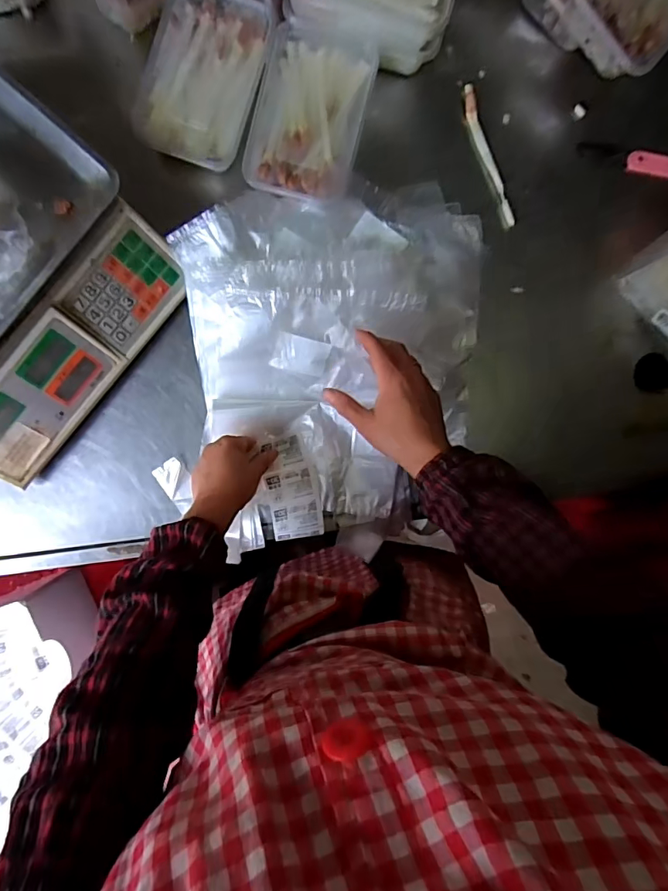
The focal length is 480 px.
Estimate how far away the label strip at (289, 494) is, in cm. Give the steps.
Edge pixels: (283, 437), (297, 538)
True span: about 11.9 cm
Span in the image = sqrt((297 - 283)^2 + (538 - 437)^2) = 102 px
Depth = focal length * true span / span in the image = 480 * 11.9 / 102 = 56.0 cm
